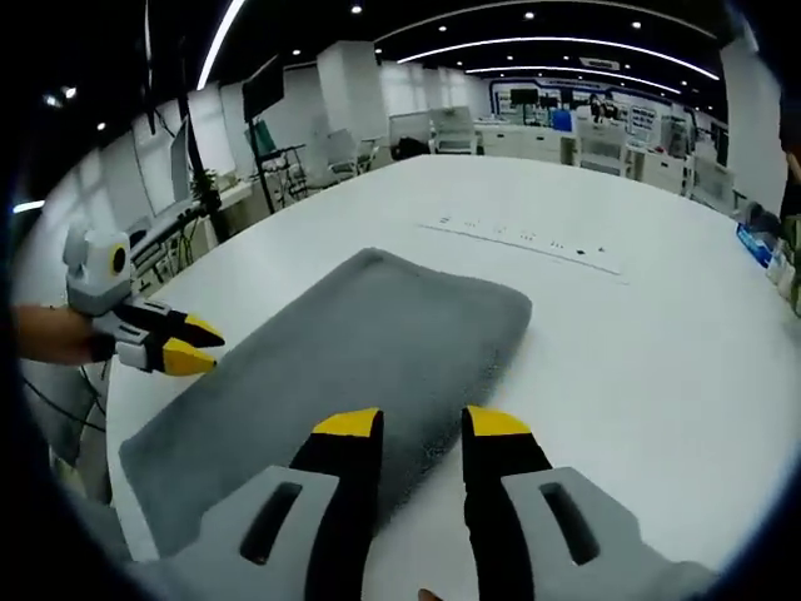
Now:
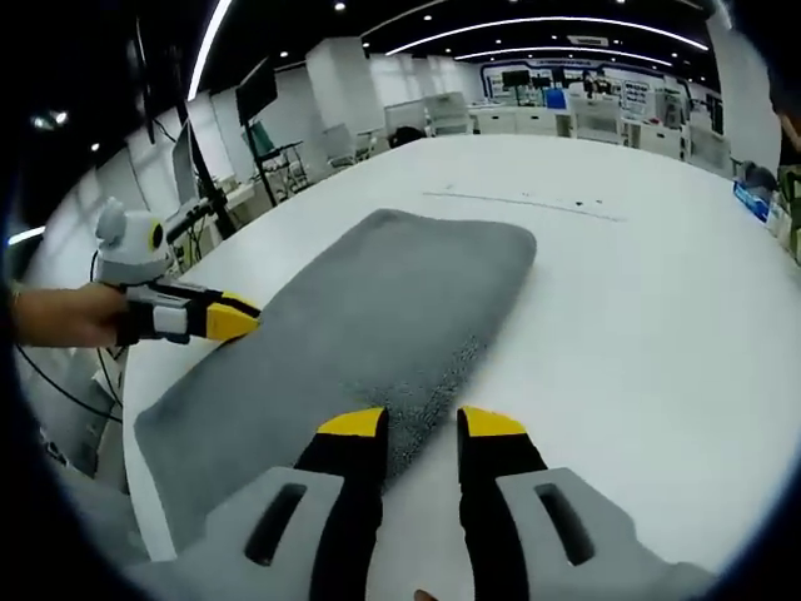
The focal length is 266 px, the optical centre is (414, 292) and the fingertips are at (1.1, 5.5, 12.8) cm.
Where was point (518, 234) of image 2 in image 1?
[513, 298]
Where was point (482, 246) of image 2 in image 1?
[473, 307]
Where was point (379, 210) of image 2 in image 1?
[366, 250]
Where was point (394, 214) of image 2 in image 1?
[382, 256]
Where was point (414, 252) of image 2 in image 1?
[399, 306]
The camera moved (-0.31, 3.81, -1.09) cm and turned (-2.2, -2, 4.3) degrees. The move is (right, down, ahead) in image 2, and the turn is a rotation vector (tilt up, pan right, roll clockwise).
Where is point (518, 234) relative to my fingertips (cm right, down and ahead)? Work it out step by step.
Match in image 1: (513, 298)
Lens distortion: too large to triangulate
Depth ≈ 20.2 cm
Right of the camera ≈ 8.5 cm
Down from the camera ≈ -4.7 cm
Offset = (right, down, depth) − fingertips = (8.5, -4.7, 20.2) − (1.1, 5.5, 12.8) = (7.4, -10.2, 7.4) cm
Between the fingers? no
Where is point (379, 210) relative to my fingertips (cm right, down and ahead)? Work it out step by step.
Match in image 1: (366, 250)
Lens distortion: small
With the camera's turn undone = (366, 250) rotated by (2.2, 2, -4.3) degrees = (372, 243)
Disparity in y = 243 − 210 = 33 px
Pixels from centre = 243 − 292 = -49 px
Depth = (focal length × move down − pixels from centre × move ahead) ÷ disparity = (266 × 3.81 − (-49) × (-1.09)) ÷ 33 = (1013.46 − 53.41) ÷ 33 = 960.05 ÷ 33 = 29.1 cm
Right of the camera ≈ -3.9 cm
Down from the camera ≈ -9.2 cm
Offset = (right, down, depth) − fingertips = (-3.9, -9.2, 29.1) − (1.1, 5.5, 12.8) = (-5.0, -14.7, 16.3) cm
Between the fingers? no
